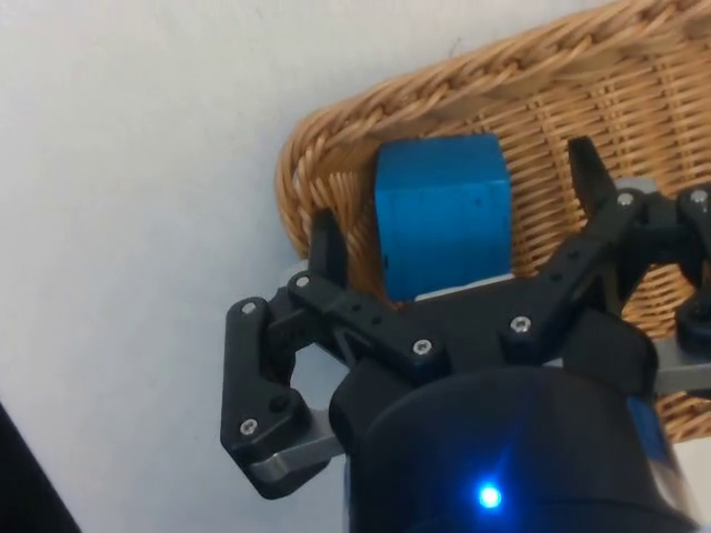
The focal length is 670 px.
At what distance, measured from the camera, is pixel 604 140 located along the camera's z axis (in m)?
0.285

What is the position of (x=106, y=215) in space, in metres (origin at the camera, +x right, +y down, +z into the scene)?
(-0.127, -0.031, 0.342)

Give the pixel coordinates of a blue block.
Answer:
[443, 211]

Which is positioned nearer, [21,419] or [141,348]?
[141,348]

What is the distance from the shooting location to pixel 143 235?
0.346m

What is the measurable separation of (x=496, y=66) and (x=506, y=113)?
0.055 m

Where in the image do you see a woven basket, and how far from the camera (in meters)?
(622, 66), 0.269 meters

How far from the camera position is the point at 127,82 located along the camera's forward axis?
1.001 ft

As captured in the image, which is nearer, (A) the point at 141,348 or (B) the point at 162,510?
(A) the point at 141,348

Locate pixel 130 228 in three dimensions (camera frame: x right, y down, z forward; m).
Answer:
(-0.116, -0.026, 0.345)

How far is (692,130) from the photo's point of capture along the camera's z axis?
0.279 meters

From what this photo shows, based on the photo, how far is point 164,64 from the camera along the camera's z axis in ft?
0.983

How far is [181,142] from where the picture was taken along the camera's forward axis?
12.51 inches

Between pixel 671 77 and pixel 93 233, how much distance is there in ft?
0.909

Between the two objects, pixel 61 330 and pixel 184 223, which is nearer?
pixel 184 223

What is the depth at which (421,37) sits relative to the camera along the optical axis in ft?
0.930

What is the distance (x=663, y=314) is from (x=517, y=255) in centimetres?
7.6

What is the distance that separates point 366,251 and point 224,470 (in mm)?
210

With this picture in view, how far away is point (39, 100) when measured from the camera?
0.313 metres
